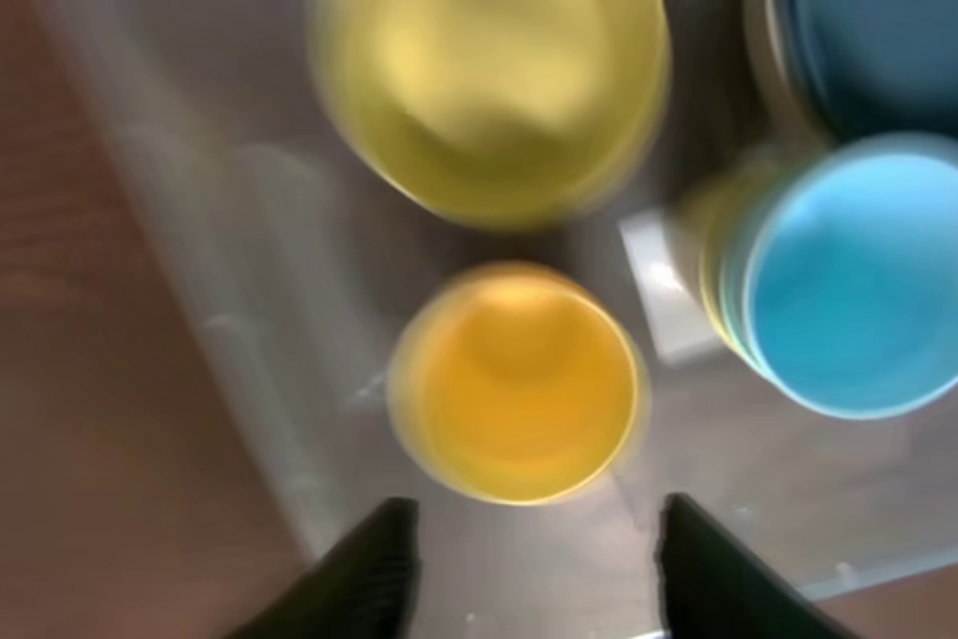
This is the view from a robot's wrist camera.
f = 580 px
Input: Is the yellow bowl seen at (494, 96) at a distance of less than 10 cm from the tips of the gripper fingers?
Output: No.
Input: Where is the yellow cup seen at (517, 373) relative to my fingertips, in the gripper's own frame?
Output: Left 0.3 cm, down 8.2 cm, forward 18.2 cm.
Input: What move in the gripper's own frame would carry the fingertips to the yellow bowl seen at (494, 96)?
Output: Left 1.3 cm, up 4.9 cm, forward 20.5 cm.
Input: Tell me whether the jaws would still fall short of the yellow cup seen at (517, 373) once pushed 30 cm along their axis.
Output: No.
